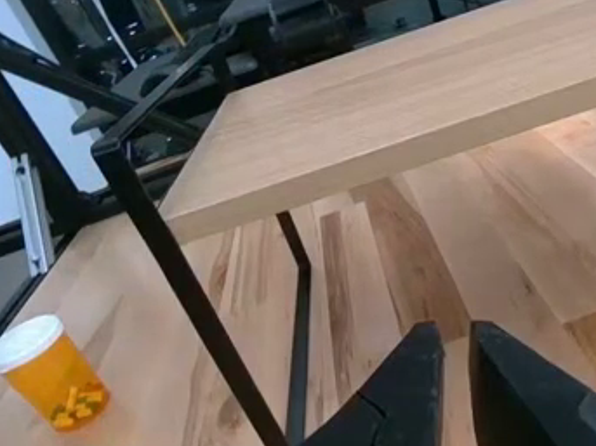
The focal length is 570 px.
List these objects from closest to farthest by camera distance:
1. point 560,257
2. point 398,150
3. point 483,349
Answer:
point 483,349, point 398,150, point 560,257

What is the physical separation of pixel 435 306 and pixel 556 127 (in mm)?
251

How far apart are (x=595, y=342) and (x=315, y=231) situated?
27.0cm

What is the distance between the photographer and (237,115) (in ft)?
1.07

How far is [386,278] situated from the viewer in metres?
0.39

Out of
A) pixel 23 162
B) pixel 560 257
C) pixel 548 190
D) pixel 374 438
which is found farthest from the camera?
pixel 23 162

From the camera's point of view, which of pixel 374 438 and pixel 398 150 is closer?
pixel 374 438

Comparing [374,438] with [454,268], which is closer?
[374,438]

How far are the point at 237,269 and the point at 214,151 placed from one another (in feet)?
0.71

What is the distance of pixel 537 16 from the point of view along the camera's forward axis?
283 millimetres

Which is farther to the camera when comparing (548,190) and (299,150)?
(548,190)

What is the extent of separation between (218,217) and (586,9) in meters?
0.21

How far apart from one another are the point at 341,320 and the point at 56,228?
53.5cm

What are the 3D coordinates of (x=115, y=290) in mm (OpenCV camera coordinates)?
(-166, 64, 568)

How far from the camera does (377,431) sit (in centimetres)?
6.3

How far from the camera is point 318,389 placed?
32.2 cm

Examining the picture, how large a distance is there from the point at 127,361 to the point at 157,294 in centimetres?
9.2

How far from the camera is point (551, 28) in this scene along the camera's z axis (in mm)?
258

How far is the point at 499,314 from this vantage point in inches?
12.31

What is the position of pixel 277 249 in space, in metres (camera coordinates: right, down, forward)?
(-0.015, 0.022, 0.491)

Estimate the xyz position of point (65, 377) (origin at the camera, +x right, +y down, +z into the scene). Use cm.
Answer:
(-14.1, 9.6, 37.8)

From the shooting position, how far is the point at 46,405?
37.7cm

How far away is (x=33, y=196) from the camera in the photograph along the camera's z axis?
750 mm
